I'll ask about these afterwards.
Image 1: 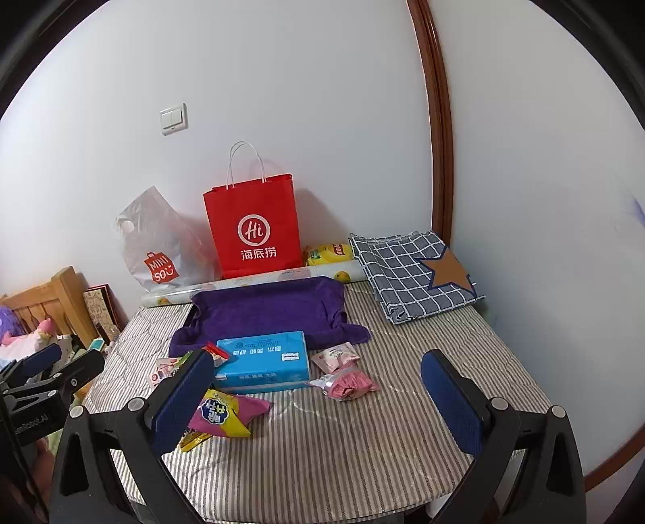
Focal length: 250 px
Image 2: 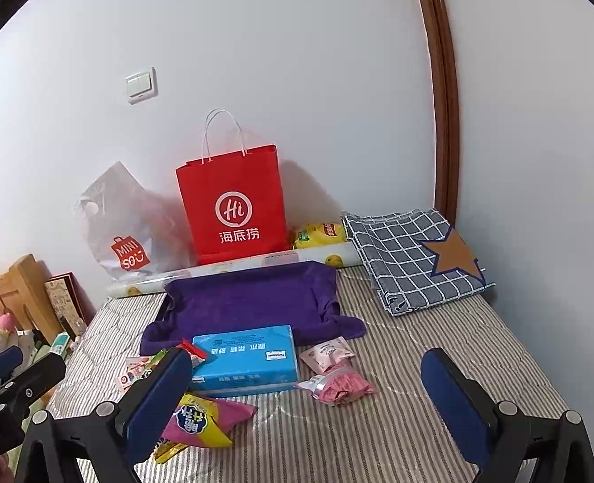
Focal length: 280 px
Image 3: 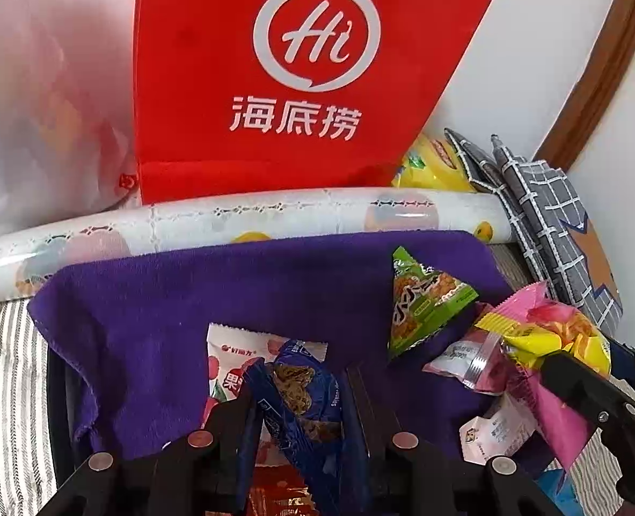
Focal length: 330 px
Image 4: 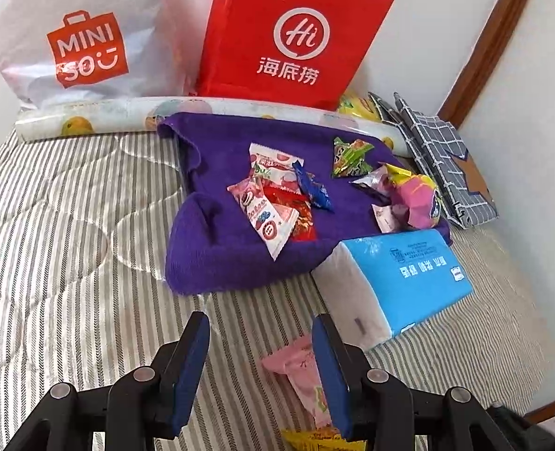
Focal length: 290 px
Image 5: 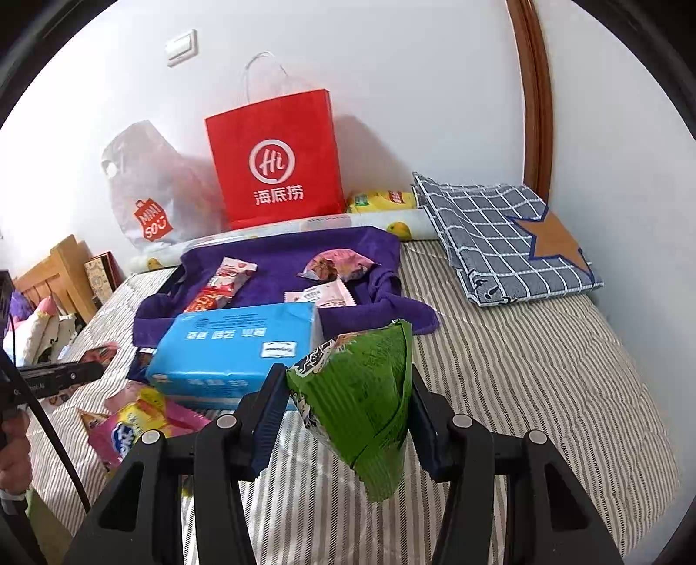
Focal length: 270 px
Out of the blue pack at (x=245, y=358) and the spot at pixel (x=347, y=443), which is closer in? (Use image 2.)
the spot at pixel (x=347, y=443)
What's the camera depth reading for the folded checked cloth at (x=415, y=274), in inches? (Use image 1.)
~23.0 inches
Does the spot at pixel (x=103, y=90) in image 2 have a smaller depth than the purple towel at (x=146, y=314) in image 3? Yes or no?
no
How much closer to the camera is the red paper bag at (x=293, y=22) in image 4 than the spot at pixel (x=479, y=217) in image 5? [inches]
2.8 inches
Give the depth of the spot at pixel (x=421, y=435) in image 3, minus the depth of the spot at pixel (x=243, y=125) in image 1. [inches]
-15.9 inches
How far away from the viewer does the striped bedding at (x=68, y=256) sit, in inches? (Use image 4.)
~7.7 inches
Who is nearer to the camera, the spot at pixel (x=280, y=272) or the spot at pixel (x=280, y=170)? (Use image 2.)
the spot at pixel (x=280, y=272)
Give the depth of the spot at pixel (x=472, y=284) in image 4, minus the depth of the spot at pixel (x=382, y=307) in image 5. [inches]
4.0 inches
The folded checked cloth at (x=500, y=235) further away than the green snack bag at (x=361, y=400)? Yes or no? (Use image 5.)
yes
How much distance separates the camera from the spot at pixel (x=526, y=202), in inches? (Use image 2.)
~16.3 inches
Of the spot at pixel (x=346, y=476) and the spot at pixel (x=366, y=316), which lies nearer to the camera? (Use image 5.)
the spot at pixel (x=346, y=476)
